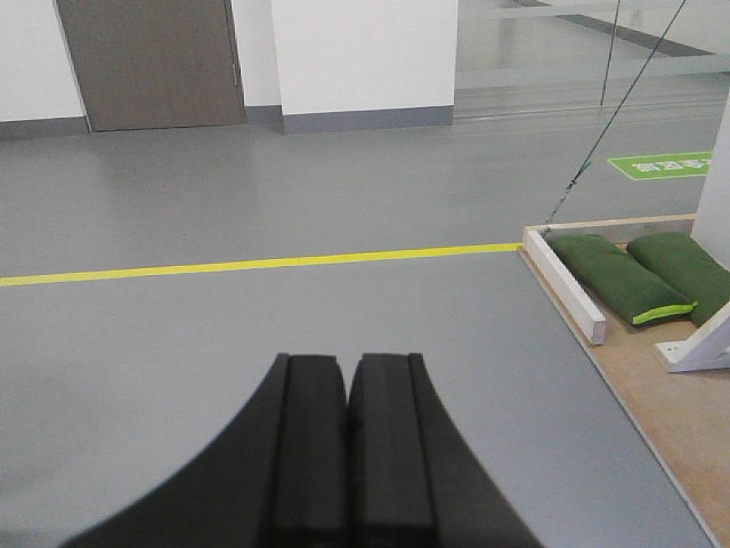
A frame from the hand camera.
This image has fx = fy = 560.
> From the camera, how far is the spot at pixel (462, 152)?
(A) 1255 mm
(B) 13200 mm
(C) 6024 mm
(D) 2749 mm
(D) 2749 mm
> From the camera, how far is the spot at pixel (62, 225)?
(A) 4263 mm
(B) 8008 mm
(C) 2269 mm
(C) 2269 mm
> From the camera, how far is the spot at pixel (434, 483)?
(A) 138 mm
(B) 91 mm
(B) 91 mm
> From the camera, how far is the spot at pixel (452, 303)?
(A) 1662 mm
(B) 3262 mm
(A) 1662 mm
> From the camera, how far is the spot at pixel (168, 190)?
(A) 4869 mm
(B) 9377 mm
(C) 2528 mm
(C) 2528 mm
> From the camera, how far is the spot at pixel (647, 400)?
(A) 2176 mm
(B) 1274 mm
(B) 1274 mm
